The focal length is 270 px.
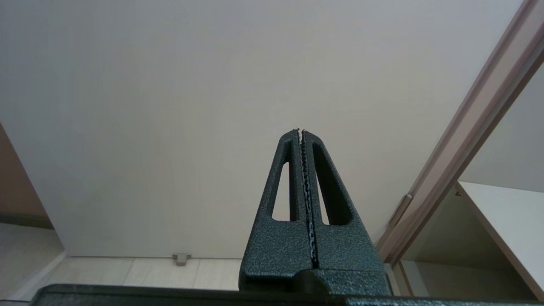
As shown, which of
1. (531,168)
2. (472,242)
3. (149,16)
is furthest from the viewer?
(472,242)

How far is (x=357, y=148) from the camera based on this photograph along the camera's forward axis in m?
0.603

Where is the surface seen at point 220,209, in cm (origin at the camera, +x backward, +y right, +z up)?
(-70.0, -13.7, -14.0)

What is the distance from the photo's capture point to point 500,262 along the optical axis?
0.807m

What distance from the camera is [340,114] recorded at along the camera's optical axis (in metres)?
0.548

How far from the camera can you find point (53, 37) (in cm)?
42.8

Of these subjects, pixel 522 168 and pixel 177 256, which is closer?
pixel 522 168

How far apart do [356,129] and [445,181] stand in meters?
0.273

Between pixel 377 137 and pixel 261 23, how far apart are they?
33.7 centimetres

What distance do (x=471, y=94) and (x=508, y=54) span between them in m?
0.085

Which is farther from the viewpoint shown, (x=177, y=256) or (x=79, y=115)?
(x=177, y=256)

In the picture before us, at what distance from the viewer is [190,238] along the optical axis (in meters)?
0.769

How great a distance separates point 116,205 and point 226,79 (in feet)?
1.433

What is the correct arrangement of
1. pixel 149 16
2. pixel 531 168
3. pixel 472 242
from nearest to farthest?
1. pixel 149 16
2. pixel 531 168
3. pixel 472 242

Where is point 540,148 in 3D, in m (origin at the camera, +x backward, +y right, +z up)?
(-0.558, 0.557, 0.015)

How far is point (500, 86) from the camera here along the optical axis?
502 mm

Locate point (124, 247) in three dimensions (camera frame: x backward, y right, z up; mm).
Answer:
(-777, -432, -265)

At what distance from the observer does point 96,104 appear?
50.0 centimetres

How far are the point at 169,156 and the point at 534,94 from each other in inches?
28.41

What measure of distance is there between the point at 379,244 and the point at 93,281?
0.835 m

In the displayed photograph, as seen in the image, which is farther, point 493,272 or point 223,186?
point 493,272

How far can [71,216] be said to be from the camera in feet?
2.229

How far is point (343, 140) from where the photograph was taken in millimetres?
588
